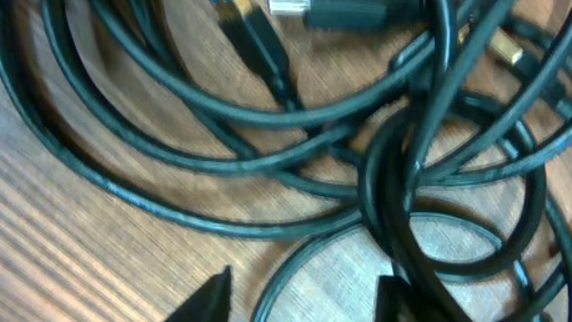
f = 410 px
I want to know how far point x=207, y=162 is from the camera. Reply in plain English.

Judging by eye, point x=207, y=162 is 12.3 cm from the camera.

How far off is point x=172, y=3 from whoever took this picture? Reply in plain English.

In camera coordinates, point x=172, y=3 has a depth of 11.5 cm.

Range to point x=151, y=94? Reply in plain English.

Seen from the camera, point x=151, y=94 lies at a depth of 12.3 cm.

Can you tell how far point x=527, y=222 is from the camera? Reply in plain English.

From the viewpoint of this photo, point x=527, y=222 is 13.5 cm away.

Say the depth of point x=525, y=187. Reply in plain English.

In camera coordinates, point x=525, y=187 has a depth of 14.3 cm.

